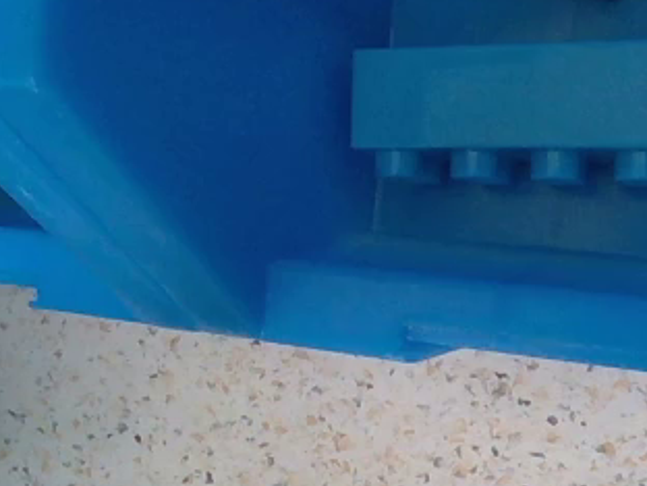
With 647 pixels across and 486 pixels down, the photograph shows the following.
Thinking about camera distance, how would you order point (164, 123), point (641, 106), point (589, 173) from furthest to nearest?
point (589, 173), point (641, 106), point (164, 123)

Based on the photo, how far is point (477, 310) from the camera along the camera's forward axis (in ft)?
0.45

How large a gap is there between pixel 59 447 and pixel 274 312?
120 mm

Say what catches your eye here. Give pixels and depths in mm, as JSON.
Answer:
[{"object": "blue tray", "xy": [565, 322], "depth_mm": 130}]

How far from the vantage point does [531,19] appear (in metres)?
0.18

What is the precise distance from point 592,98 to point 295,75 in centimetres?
5.4

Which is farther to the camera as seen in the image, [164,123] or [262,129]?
[262,129]

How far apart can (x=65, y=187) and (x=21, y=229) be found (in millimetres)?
59

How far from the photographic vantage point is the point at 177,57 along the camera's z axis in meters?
0.12

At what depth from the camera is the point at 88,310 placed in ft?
0.55

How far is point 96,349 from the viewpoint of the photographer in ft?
0.77

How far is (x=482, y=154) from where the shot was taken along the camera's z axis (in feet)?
0.52

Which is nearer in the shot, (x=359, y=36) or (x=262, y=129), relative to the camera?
(x=262, y=129)

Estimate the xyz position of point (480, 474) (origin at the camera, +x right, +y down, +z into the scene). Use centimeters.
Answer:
(3.8, 5.6, 18.9)

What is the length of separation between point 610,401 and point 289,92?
9.8 centimetres

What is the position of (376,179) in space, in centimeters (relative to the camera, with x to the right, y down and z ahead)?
(1.3, -1.4, 19.3)

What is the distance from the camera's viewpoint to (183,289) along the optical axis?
0.465 feet

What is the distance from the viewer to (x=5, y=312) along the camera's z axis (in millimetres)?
246
